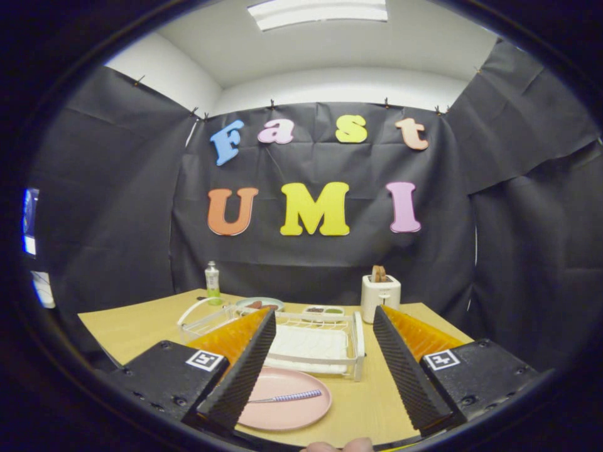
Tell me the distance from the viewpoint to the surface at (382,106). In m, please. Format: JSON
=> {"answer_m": 1.079}
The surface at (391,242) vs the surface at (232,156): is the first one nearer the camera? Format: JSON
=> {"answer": true}
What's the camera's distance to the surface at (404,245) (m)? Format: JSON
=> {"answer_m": 0.906}
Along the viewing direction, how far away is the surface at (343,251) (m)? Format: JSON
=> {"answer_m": 0.950}
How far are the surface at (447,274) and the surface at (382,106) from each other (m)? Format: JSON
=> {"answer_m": 1.295}
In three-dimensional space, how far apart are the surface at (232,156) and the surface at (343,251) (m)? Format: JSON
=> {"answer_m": 0.921}
